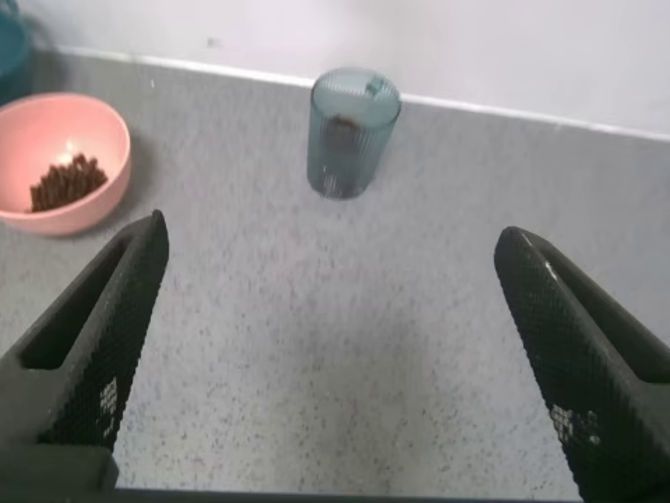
(1) Tell me how far into the scene the cup near 352,132 sits, measured from the camera. Use millimeters. Just the number.
Solution: 402
(2) The surface at 23,270 to the cup near 352,132, how far, in millimeters? Just the number.
Solution: 330
(3) What's the depth of the bowl near 0,137 in this frame, in millimeters? Just the number.
Solution: 404
(4) Looking at this photo, what's the depth of the surface at 73,146, in millimeters? Just the number.
Solution: 446
(5) Is the surface at 656,28 further back in the scene than the surface at 23,270? Return a boolean.
Solution: true
(6) Need depth of the surface at 522,289 from the camera. Use millimeters. Just the number.
Solution: 116
(7) The surface at 482,317 is how far from the camera, in millimeters? Just the number.
Solution: 446
